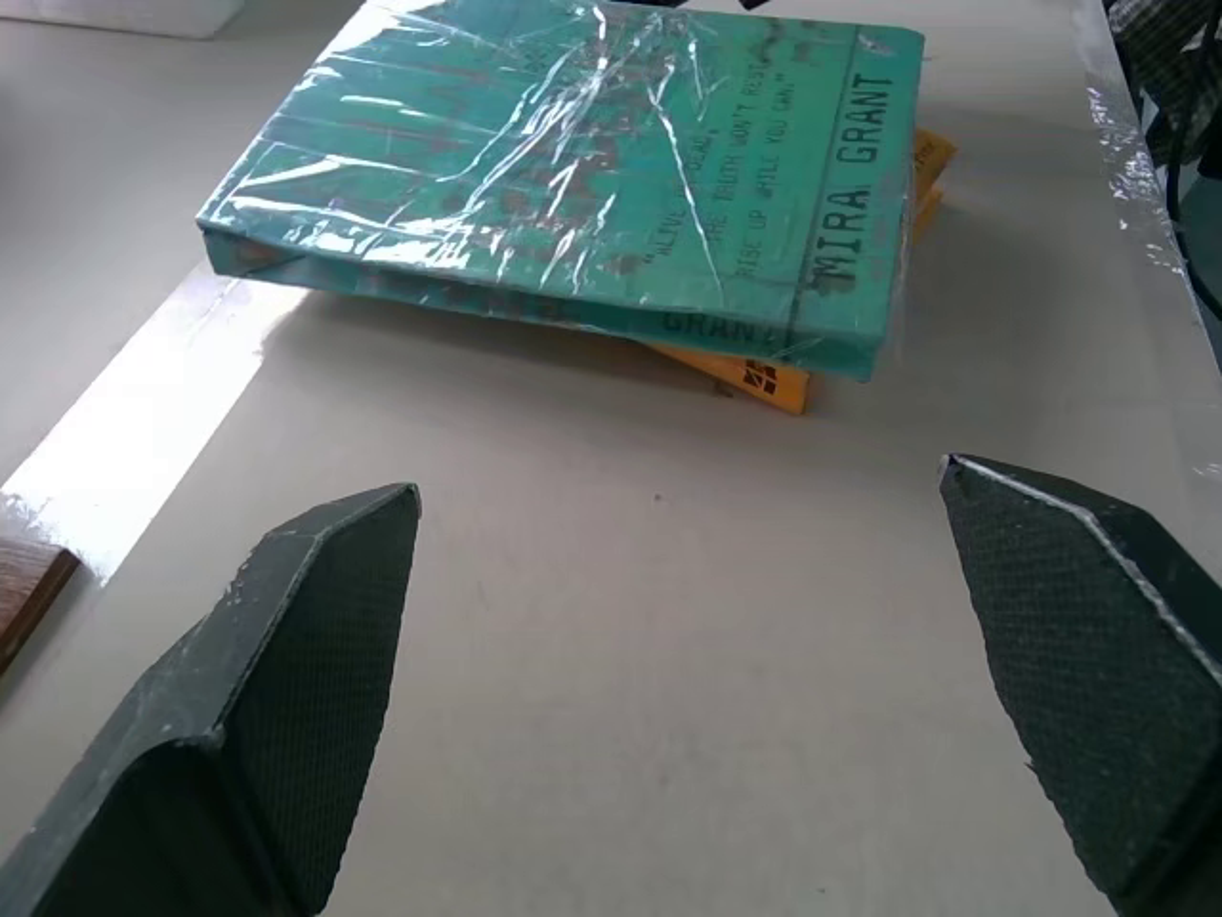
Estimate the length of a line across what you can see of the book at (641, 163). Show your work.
Real size ≈ 21.7 cm
Edges: (281, 105), (904, 207)
Size in pixels = √((904 − 281)² + (207 − 105)²) = 631 px
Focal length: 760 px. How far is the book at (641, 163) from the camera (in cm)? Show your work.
Distance = focal length × real size ÷ size in pixels = 760 × 21.7 ÷ 631 = 26.1 cm
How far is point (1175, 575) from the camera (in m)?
0.064
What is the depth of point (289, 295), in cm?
27.2
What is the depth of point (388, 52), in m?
0.278
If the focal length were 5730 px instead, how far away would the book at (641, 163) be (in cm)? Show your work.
Distance = focal length × real size ÷ size in pixels = 5730 × 21.7 ÷ 631 = 197.1 cm
